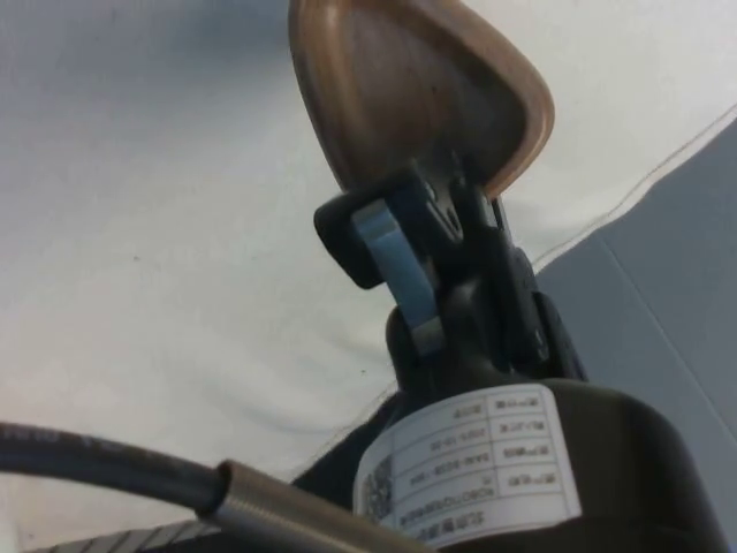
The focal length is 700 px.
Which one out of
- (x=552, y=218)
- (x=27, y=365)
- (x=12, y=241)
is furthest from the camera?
(x=552, y=218)

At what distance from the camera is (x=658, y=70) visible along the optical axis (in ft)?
1.33

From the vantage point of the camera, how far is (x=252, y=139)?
328 mm

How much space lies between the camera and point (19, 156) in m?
0.29

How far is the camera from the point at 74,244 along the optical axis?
345 millimetres

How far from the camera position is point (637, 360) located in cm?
120.7

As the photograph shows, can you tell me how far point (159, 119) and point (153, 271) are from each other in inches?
4.48

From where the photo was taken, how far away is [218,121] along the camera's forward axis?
31.0 cm

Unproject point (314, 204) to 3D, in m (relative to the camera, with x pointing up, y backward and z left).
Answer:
(0.047, -0.391, 0.031)

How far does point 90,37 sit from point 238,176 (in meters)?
0.11

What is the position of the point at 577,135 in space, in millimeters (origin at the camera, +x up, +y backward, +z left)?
(94, -431, -127)

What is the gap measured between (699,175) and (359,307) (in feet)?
2.65

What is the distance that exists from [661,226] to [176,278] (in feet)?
3.16

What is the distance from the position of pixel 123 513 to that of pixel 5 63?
608 mm

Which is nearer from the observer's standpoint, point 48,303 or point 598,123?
point 48,303

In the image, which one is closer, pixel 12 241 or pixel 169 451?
pixel 12 241

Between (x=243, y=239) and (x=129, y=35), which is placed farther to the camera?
(x=243, y=239)

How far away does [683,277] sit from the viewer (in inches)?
44.98

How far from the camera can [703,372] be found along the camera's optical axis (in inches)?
44.72

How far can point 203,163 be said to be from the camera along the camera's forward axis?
32.9 cm

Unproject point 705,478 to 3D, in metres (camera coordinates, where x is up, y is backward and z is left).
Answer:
(-0.308, -1.148, -0.543)

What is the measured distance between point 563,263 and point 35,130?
3.670 ft

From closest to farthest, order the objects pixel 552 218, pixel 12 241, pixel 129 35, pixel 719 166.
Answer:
pixel 129 35
pixel 12 241
pixel 552 218
pixel 719 166
